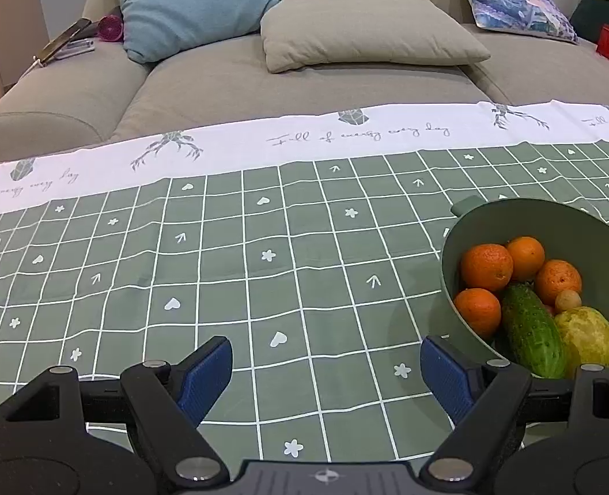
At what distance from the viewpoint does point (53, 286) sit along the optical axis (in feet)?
1.35

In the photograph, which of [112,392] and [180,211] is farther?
[180,211]

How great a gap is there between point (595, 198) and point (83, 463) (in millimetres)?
590

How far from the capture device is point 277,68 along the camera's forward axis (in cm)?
76.9

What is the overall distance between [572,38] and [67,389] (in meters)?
1.36

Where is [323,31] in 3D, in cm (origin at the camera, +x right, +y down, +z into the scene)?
(3.3, -41.6, 75.7)

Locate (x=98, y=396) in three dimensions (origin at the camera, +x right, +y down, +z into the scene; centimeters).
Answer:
(-4.8, 3.4, 8.7)

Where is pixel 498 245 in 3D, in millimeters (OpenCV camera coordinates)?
(162, -1, 336)

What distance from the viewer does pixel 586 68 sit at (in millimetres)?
821

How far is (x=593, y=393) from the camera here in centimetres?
7.4

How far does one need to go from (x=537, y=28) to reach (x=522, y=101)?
462mm

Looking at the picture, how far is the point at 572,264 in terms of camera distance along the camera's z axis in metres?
0.35

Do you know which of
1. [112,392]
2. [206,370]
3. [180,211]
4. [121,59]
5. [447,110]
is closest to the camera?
[112,392]

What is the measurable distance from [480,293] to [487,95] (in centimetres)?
61.1

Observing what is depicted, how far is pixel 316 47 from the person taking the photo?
29.57 inches

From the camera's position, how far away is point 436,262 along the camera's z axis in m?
0.41

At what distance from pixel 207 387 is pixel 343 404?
0.21 meters

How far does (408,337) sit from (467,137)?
0.37 meters

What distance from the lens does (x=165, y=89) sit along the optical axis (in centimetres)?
79.8

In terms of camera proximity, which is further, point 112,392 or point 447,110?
point 447,110

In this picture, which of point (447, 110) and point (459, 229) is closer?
point (459, 229)

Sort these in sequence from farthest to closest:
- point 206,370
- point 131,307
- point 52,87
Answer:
point 52,87, point 131,307, point 206,370

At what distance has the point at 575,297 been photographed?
1.010 ft
